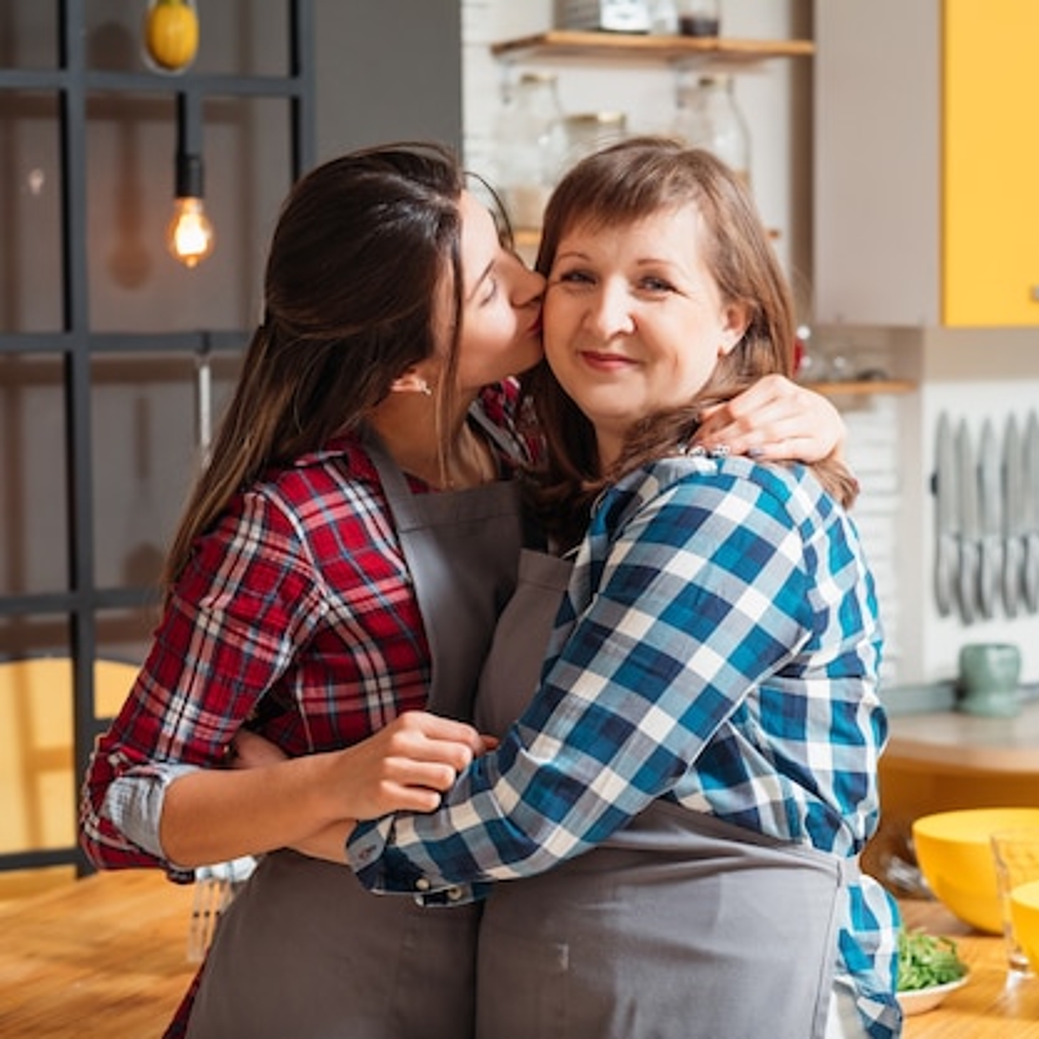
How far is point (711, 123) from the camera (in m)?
4.602
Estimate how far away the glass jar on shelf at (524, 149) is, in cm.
449.6
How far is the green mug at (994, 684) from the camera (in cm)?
491.4
